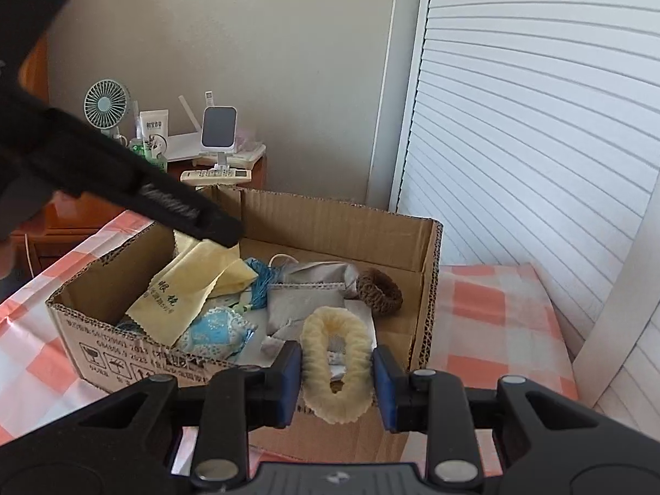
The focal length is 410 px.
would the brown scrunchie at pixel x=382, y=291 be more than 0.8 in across Yes
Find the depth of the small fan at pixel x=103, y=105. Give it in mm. Its depth is about 672 mm.
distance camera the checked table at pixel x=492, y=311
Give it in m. The checked table at pixel x=492, y=311 sits about 0.394 m away.
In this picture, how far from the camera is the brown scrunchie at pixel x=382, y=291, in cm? The brown scrunchie at pixel x=382, y=291 sits about 35.3 cm away.
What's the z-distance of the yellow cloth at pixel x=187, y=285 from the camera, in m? Approximately 0.317 m.
